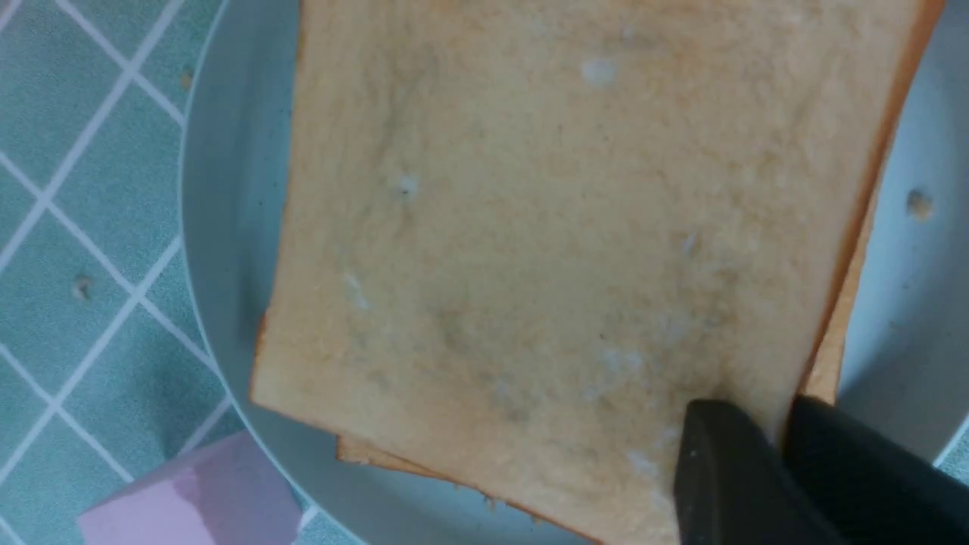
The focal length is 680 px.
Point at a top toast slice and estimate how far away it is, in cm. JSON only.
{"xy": [545, 250], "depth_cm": 11.7}
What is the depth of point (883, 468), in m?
0.090
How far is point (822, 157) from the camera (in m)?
0.105
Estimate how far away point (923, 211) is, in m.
0.152
